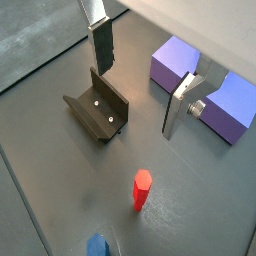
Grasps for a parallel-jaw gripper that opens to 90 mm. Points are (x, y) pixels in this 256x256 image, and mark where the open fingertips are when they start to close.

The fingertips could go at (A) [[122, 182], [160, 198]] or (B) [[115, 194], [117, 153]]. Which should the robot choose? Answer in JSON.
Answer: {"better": "A", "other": "misses"}

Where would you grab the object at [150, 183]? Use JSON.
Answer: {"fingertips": [[126, 183], [156, 196]]}

